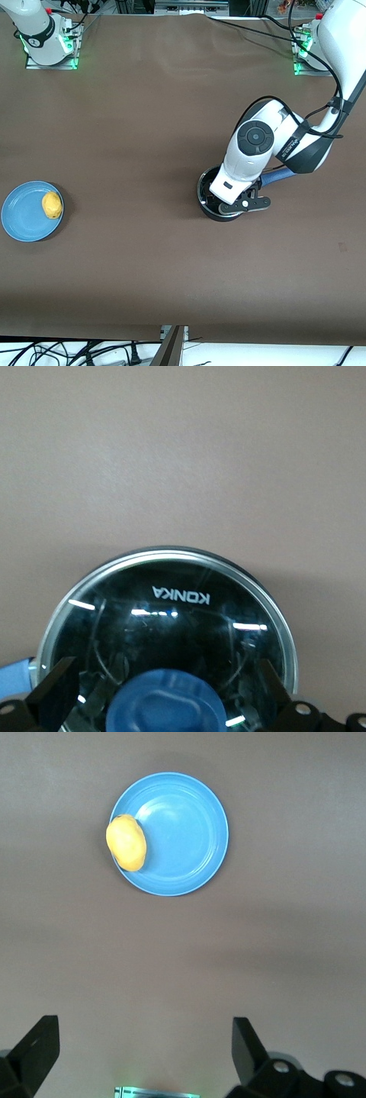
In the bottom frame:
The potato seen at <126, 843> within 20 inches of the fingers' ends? Yep.
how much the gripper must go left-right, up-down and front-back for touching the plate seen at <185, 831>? Right by 1.7 inches, then up by 6.5 inches, then forward by 14.4 inches.
